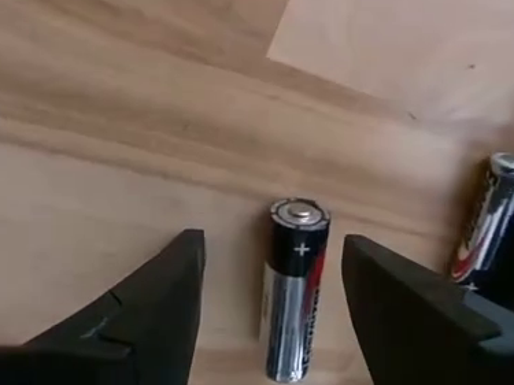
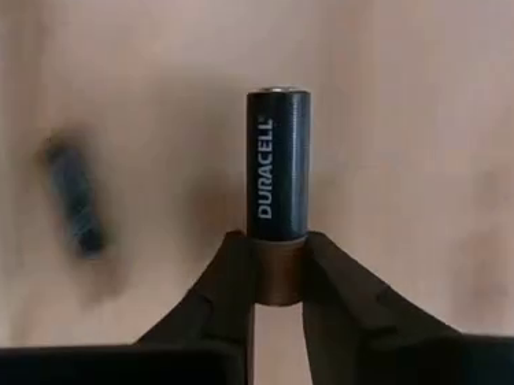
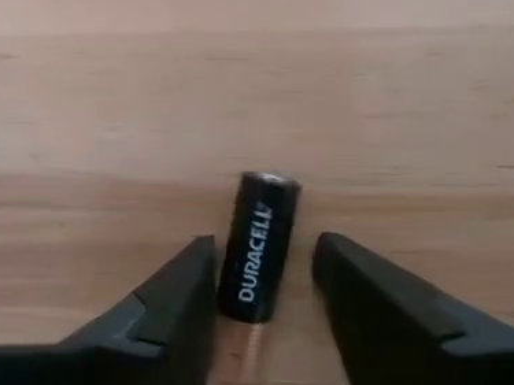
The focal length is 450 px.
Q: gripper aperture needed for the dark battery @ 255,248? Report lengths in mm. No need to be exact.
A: ~13 mm
